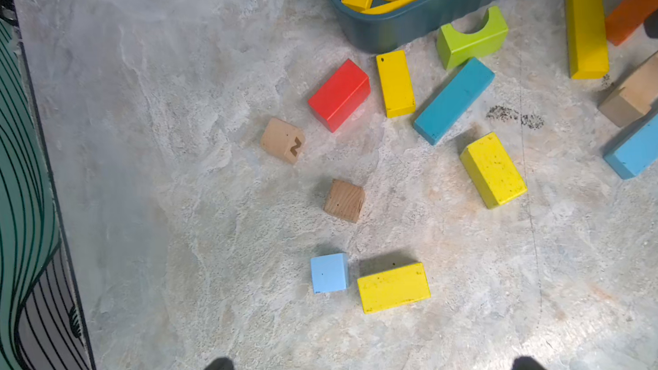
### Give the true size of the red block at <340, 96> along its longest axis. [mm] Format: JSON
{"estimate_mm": 61}

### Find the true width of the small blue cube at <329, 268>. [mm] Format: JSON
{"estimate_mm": 31}

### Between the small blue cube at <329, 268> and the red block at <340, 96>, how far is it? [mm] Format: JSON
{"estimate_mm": 151}

